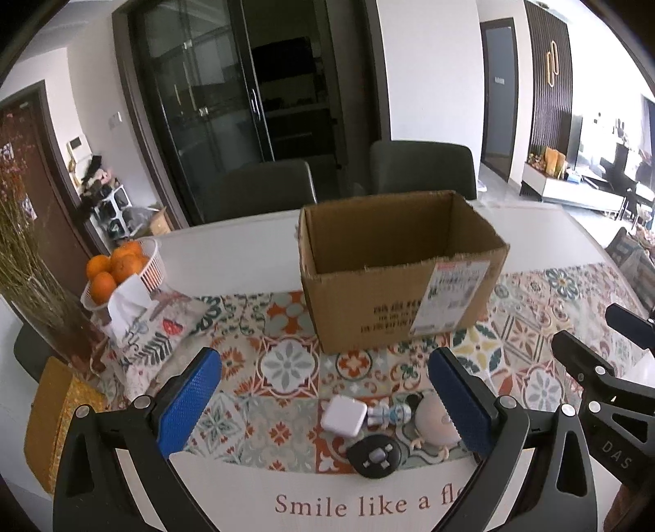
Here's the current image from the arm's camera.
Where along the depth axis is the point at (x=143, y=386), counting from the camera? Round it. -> Roughly 29 centimeters.
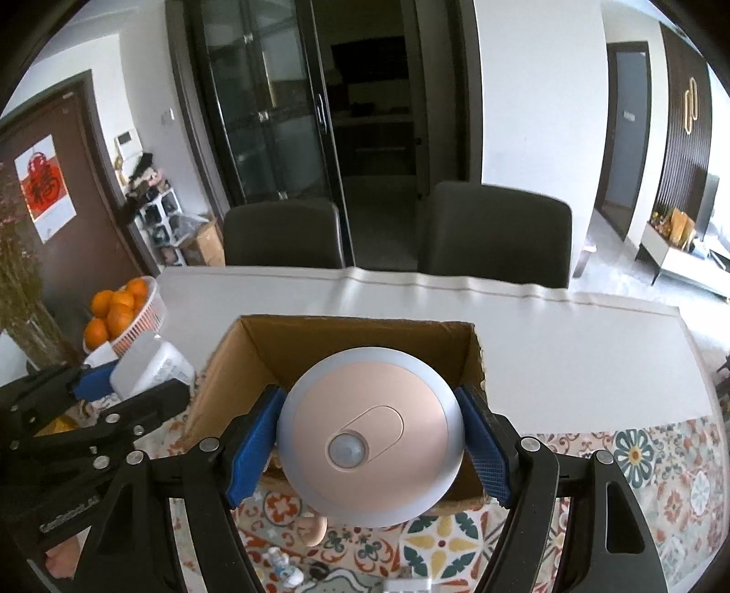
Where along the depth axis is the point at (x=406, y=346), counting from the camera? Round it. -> Roughly 26 centimeters.
